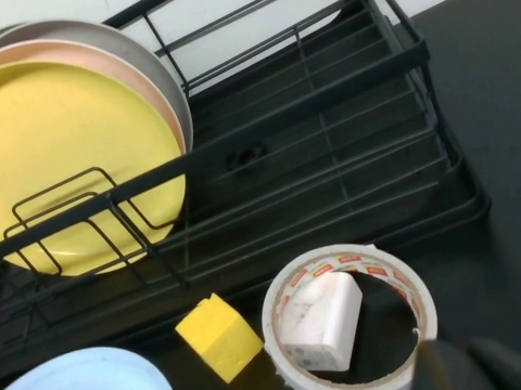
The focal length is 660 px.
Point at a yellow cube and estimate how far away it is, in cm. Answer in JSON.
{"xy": [214, 327], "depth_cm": 41.8}
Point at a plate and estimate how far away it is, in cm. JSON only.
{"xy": [30, 124], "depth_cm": 49.7}
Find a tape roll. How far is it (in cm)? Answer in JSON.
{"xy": [342, 257], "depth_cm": 40.0}
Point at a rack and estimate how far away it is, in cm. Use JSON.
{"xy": [325, 142], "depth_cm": 54.6}
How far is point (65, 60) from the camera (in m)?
0.459
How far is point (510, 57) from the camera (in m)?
0.515
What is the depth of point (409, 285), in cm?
38.2
